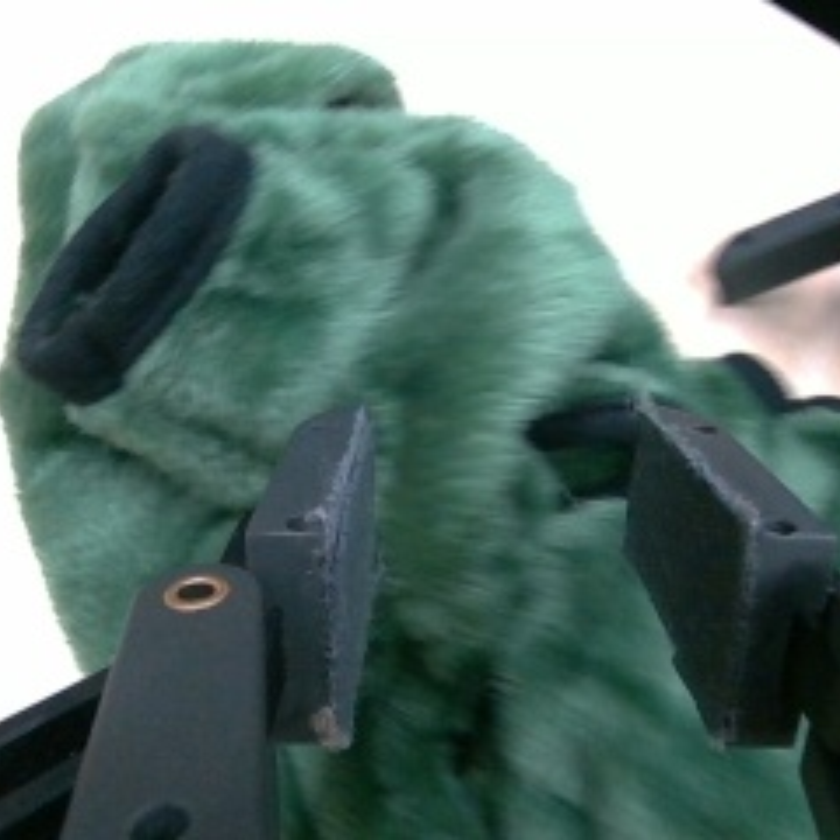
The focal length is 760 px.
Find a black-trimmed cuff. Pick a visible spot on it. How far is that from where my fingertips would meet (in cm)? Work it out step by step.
Where the fingertips would meet: pixel (502, 470), depth ≈ 11.4 cm
Black-trimmed cuff: pixel (131, 264), depth ≈ 11.2 cm
Forward = object depth - fingertip depth = 11.2 - 11.4 = -0.2 cm
Right of the fingertips ≈ -5.5 cm
Down from the fingertips ≈ -3.1 cm
Distance = √(forward² + right² + down²) = √((-0.2)² + (-5.5)² + (-3.1)²) = 6.3 cm
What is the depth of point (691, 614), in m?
0.08
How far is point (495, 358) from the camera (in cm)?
13.0
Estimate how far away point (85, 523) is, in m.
0.13
